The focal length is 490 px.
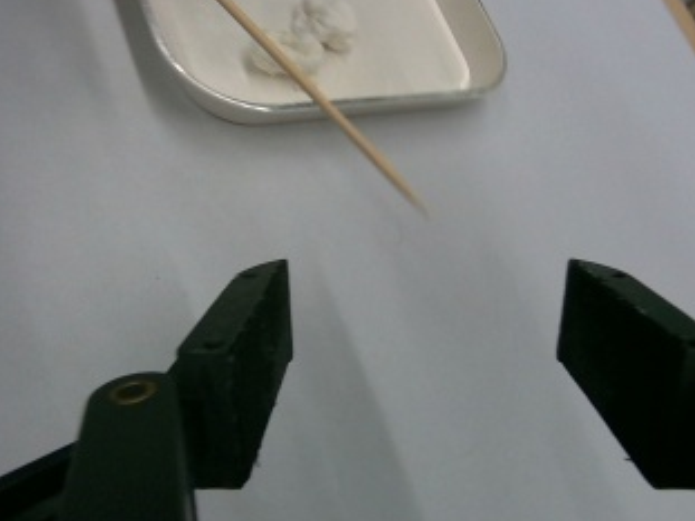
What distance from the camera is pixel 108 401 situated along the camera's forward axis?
6.4 cm

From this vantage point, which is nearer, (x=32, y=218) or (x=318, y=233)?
(x=32, y=218)

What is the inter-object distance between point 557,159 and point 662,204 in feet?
0.252

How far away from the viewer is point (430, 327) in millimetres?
172

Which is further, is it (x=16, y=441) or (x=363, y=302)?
(x=363, y=302)

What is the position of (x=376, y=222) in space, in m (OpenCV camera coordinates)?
(0.011, -0.014, 0.180)

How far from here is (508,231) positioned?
20.5cm

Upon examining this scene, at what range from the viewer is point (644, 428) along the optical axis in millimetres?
72

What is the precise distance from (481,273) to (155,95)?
0.439ft

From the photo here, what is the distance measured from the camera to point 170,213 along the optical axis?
0.153m

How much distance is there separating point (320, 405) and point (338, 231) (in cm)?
6.0

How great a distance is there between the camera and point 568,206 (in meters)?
0.225

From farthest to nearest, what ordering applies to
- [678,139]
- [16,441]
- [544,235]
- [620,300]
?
[678,139], [544,235], [16,441], [620,300]

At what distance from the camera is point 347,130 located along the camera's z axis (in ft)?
0.600

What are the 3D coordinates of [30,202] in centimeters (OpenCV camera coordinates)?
(-8.7, -1.6, 13.9)

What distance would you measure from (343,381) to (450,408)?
40 mm

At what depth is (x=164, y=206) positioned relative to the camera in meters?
0.153

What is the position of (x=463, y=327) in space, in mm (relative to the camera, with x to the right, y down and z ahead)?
(43, 25, 178)

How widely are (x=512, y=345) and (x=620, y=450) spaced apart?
0.203 ft

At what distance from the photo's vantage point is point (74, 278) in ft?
0.447

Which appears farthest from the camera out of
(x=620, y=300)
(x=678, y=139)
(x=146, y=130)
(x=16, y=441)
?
(x=678, y=139)

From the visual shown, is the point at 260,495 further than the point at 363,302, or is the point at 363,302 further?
the point at 363,302

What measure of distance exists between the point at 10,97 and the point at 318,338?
11.5 cm
